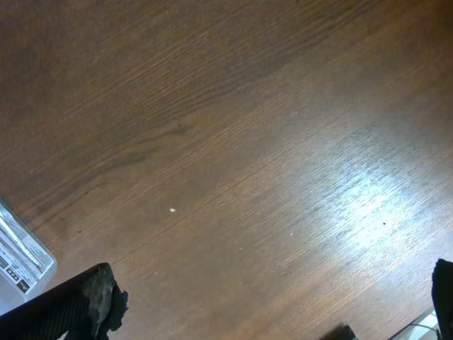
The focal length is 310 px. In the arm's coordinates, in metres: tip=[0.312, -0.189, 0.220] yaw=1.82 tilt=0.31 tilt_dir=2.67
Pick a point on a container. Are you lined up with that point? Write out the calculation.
Container: at (10, 264)
Where the gripper would land: (216, 160)
Offset right in the picture: about -0.168 m
Offset up in the picture: about -0.071 m
Picture right, in the arm's axes = (cos(yaw), sin(yaw)) = (cos(1.82), sin(1.82)) = (-0.247, 0.969)
Picture up, in the arm's axes = (-sin(yaw), cos(yaw)) = (-0.969, -0.247)
Move = offset right * picture right + offset up * picture up = -0.168 * (-0.247, 0.969) + (-0.071) * (-0.969, -0.247) = (0.110, -0.145) m
New position = tip + move = (0.312, -0.189) + (0.110, -0.145) = (0.422, -0.334) m
Length of the move = sqrt(0.110^2 + (-0.145)^2) = 0.182 m
Lined up (within 0.02 m)? 0.182 >= 0.02, so no
